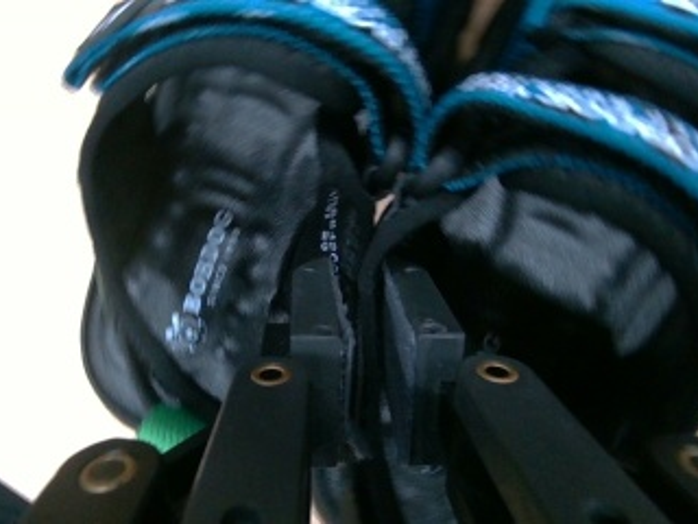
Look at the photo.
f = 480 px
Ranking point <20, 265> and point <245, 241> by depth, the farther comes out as point <20, 265>.
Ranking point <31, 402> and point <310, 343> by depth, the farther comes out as point <31, 402>.
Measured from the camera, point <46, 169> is 16 centimeters away.
